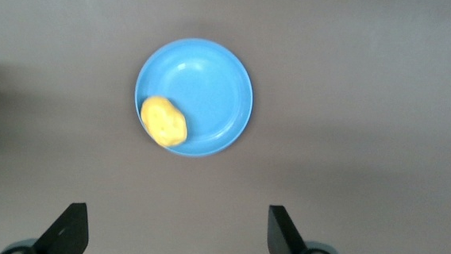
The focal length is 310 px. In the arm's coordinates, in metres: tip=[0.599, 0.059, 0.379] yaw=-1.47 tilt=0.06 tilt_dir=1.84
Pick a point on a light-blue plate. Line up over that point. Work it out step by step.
Light-blue plate: pixel (194, 72)
Where the gripper would land: (206, 106)
Offset right in the picture ~ -0.019 m
Offset up in the picture ~ 0.059 m
Picture right, in the arm's axes = (cos(yaw), sin(yaw)) = (cos(-1.47), sin(-1.47)) = (0.101, -0.995)
Picture up, in the arm's axes = (-sin(yaw), cos(yaw)) = (0.995, 0.101)
Move = offset right * picture right + offset up * picture up = -0.019 * (0.101, -0.995) + 0.059 * (0.995, 0.101) = (0.057, 0.025) m
New position = tip + move = (0.599, 0.059) + (0.057, 0.025) = (0.656, 0.084) m
Length of the move = sqrt(0.057**2 + 0.025**2) = 0.062 m
Lined up before the move (within 0.02 m)? 0.062 >= 0.02, so no
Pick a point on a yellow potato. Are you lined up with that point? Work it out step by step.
Yellow potato: pixel (163, 120)
Where the gripper would land: (206, 106)
Offset right in the picture ~ -0.068 m
Offset up in the picture ~ -0.014 m
Picture right, in the arm's axes = (cos(yaw), sin(yaw)) = (cos(-1.47), sin(-1.47)) = (0.101, -0.995)
Picture up, in the arm's axes = (-sin(yaw), cos(yaw)) = (0.995, 0.101)
Move = offset right * picture right + offset up * picture up = -0.068 * (0.101, -0.995) + (-0.014) * (0.995, 0.101) = (-0.021, 0.066) m
New position = tip + move = (0.599, 0.059) + (-0.021, 0.066) = (0.578, 0.125) m
Length of the move = sqrt((-0.021)**2 + 0.066**2) = 0.069 m
Lined up (within 0.02 m)? 0.069 >= 0.02, so no
